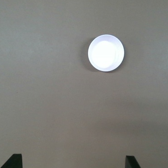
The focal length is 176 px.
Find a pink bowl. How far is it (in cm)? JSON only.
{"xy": [106, 53], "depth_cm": 62.6}
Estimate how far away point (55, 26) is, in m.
0.61
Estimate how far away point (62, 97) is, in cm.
65.4
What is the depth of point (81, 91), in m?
0.65
